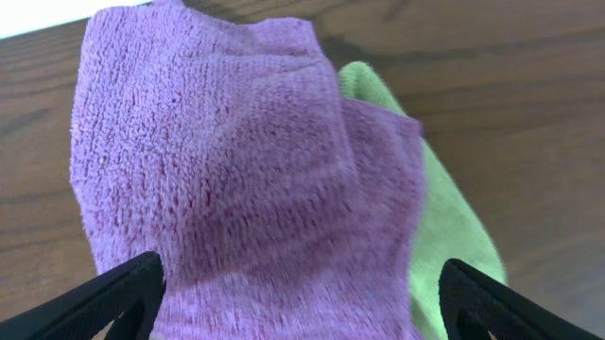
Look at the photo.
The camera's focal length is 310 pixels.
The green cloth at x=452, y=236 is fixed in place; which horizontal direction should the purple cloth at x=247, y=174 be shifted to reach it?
Right.
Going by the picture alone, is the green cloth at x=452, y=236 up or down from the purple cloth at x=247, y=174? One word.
Down.
